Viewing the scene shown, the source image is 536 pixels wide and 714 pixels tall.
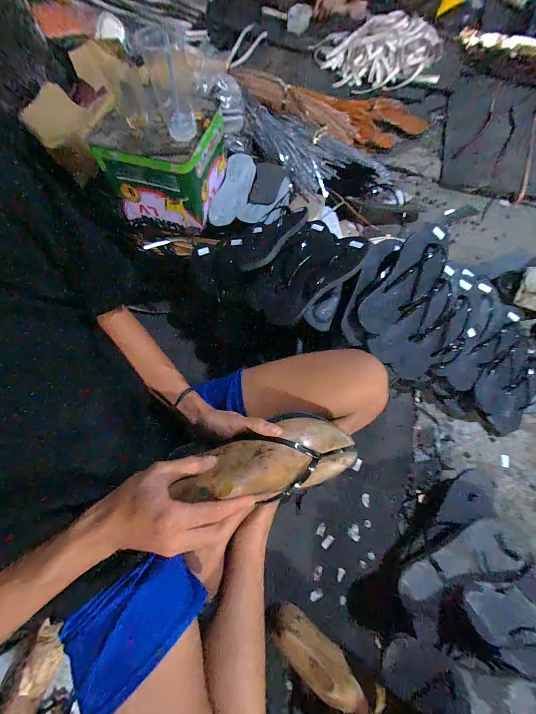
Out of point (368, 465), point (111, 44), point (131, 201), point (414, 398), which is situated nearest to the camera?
point (368, 465)

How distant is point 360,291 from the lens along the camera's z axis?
538 mm

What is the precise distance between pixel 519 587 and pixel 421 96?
1404 millimetres

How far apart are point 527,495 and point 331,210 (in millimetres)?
842

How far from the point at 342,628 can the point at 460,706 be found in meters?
0.158

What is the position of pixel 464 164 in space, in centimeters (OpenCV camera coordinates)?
(71.5, -70.1, 104.3)

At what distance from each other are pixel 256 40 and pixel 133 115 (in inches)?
35.78

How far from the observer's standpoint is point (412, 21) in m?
1.064

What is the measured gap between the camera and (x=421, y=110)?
3.300ft

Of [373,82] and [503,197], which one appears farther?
[373,82]

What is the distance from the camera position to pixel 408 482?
573 mm

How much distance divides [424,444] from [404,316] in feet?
0.926

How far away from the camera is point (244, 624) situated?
40.4 cm

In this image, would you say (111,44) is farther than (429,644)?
Yes

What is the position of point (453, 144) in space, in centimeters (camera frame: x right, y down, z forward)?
(69.6, -79.7, 107.5)

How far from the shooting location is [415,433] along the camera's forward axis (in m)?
0.617

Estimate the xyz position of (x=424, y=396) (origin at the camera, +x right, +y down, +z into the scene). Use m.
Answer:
(0.350, 0.088, 0.641)

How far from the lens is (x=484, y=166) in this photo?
40.24 inches

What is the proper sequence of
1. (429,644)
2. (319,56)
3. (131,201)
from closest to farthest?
(429,644) → (131,201) → (319,56)

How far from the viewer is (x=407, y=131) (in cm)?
100.3

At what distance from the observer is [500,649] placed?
0.396m

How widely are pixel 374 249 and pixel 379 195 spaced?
460 millimetres
